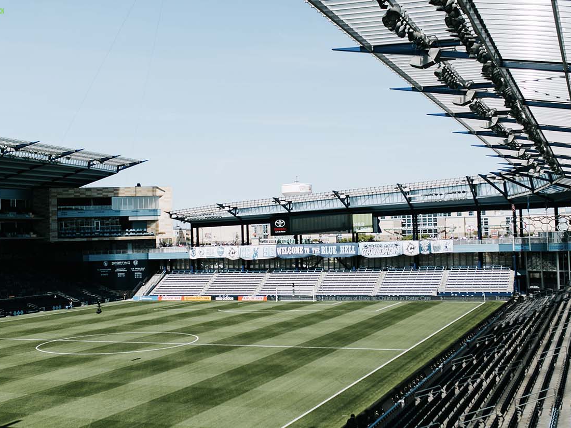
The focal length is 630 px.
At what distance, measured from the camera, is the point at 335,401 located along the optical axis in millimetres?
25783

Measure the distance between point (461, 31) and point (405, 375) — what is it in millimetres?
17310

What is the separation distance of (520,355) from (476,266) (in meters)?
43.4

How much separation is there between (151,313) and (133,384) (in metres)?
31.1

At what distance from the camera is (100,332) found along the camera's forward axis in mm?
48043

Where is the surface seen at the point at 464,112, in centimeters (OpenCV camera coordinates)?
(835, -471, 2935)

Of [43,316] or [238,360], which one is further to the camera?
[43,316]

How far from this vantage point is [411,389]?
23287 mm

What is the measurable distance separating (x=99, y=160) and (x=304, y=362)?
153 feet

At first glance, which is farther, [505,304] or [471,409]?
[505,304]

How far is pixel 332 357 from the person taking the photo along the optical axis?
34.9 meters

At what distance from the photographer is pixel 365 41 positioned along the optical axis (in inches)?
823

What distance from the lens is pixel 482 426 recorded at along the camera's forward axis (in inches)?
717

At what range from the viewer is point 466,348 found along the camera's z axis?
98.3ft

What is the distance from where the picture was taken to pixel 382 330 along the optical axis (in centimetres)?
4418

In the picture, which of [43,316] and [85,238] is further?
[85,238]

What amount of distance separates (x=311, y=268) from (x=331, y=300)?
11.3 meters

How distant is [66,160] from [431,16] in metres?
59.1

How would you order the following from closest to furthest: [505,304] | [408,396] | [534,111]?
1. [408,396]
2. [534,111]
3. [505,304]

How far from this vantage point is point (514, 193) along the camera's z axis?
61989 millimetres

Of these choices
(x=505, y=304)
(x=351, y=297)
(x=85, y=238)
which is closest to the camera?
(x=505, y=304)

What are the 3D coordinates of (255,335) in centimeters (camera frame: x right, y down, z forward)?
(-206, 844, 4382)

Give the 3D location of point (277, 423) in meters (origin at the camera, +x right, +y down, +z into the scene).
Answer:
(-0.27, 7.69, 23.29)
